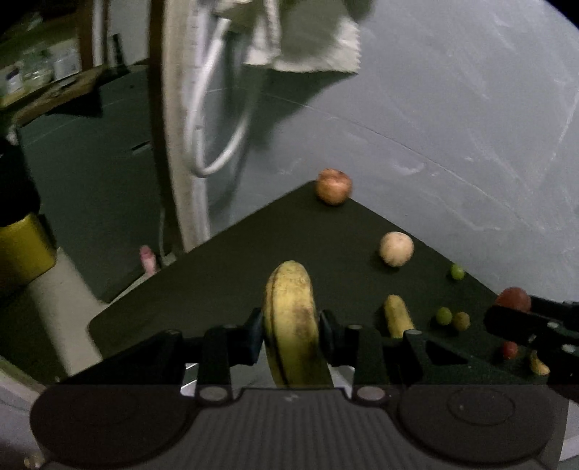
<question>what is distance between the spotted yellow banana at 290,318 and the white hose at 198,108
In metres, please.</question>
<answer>0.360 m</answer>
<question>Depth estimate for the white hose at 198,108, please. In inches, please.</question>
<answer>13.9 in</answer>
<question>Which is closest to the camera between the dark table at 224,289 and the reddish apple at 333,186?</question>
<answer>the dark table</answer>
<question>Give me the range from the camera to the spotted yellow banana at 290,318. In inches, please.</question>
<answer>5.4 in</answer>
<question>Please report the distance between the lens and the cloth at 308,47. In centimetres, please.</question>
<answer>32.6 cm</answer>
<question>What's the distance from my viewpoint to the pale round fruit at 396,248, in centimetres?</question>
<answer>36.1 cm</answer>
